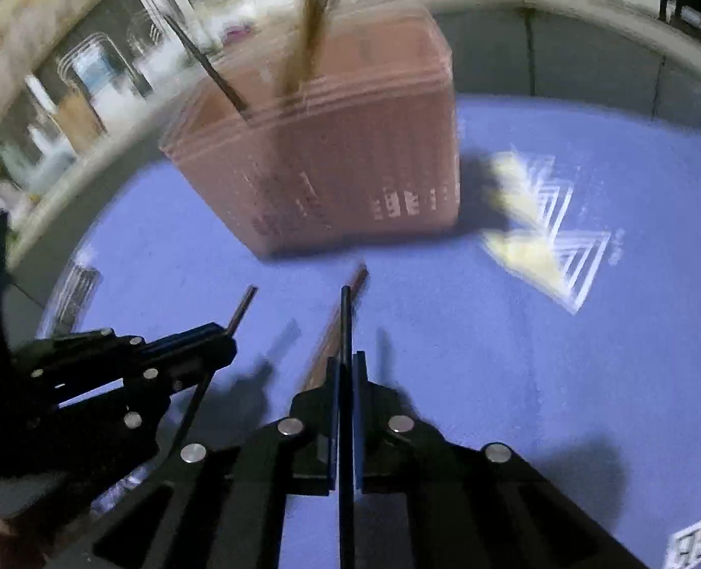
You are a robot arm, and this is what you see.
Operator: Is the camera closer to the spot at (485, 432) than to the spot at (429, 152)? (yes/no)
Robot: yes
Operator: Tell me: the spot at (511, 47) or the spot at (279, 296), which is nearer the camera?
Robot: the spot at (279, 296)
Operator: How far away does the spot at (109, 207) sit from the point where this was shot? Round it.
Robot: roughly 0.47 meters
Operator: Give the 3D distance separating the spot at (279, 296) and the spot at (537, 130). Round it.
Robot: roughly 0.27 meters
